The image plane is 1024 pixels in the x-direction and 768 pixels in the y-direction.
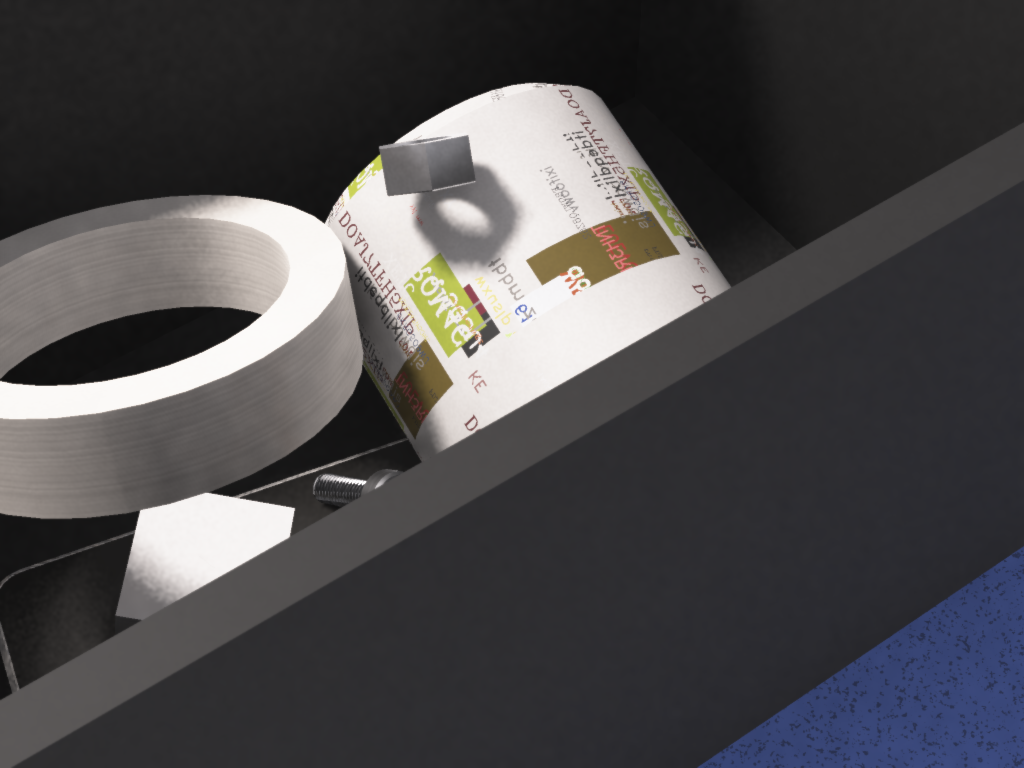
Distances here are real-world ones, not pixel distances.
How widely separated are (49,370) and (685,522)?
0.748 ft

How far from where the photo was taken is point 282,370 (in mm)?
365

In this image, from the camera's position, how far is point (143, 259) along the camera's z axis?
429 millimetres

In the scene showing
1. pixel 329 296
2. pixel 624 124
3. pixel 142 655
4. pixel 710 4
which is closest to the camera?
pixel 142 655

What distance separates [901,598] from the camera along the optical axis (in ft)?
1.43

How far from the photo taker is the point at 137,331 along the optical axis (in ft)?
1.64

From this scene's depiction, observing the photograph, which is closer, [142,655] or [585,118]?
[142,655]

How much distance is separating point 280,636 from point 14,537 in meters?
0.22

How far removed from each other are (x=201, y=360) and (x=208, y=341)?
5.75 inches

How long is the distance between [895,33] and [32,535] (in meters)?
0.26

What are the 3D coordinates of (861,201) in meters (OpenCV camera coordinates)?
(0.095, -0.050, 0.485)

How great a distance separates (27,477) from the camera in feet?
1.17

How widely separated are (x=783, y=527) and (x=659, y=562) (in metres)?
0.04

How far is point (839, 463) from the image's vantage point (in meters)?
0.35

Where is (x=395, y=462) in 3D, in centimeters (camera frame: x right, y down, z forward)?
(-3.1, 2.1, 47.0)

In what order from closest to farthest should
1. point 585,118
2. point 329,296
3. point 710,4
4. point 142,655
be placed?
point 142,655
point 329,296
point 585,118
point 710,4

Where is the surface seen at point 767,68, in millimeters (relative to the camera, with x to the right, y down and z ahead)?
(71, -87, 493)

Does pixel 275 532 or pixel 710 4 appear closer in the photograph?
pixel 275 532

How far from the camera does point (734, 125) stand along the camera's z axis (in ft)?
1.71

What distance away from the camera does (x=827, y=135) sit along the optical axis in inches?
19.06

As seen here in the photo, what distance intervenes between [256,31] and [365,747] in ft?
0.69

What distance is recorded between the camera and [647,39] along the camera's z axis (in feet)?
1.77

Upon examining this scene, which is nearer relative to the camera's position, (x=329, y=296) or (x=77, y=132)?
(x=329, y=296)
